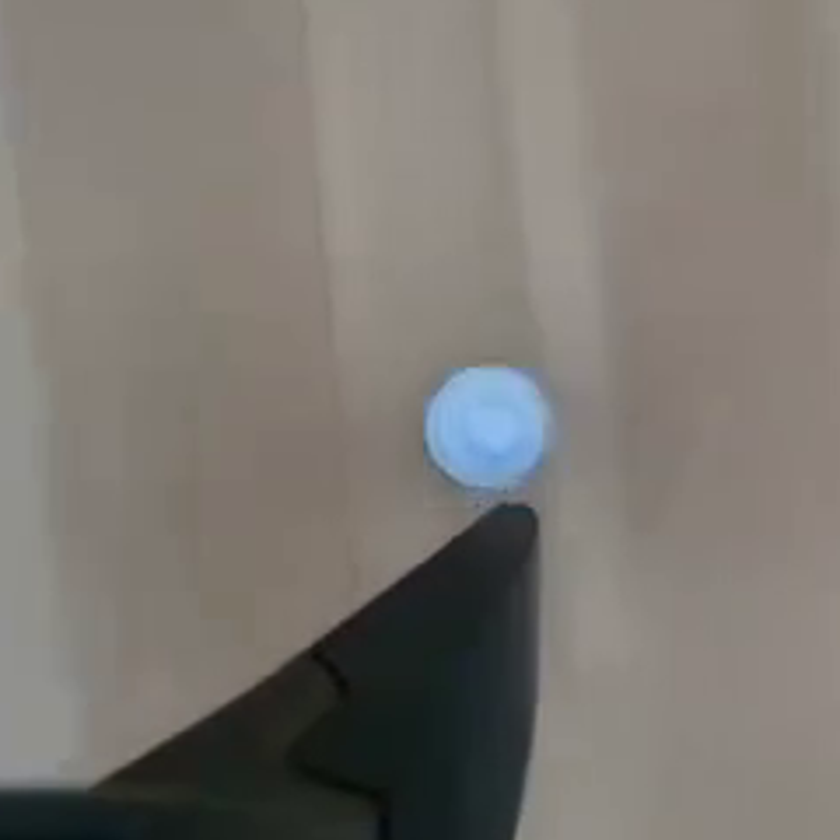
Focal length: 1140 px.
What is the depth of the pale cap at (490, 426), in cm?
19.4
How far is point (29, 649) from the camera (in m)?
0.182
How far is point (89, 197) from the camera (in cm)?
18.2
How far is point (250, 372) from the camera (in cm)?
18.7
